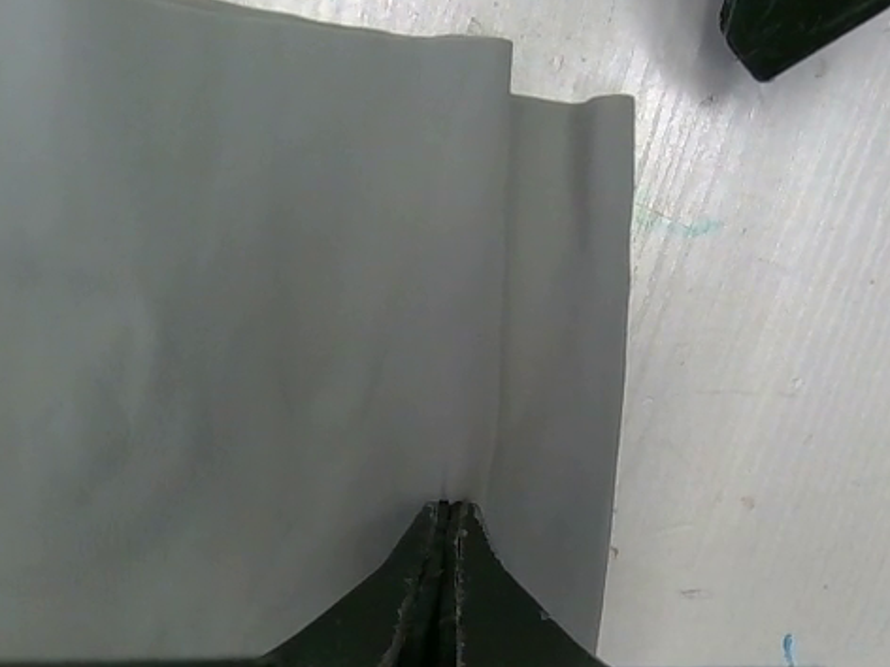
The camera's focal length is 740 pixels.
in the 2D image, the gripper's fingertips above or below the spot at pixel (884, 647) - above
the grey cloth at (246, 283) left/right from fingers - 3.9 centimetres to the left
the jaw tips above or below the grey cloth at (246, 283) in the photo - below
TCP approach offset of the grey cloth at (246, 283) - 2.9 centimetres
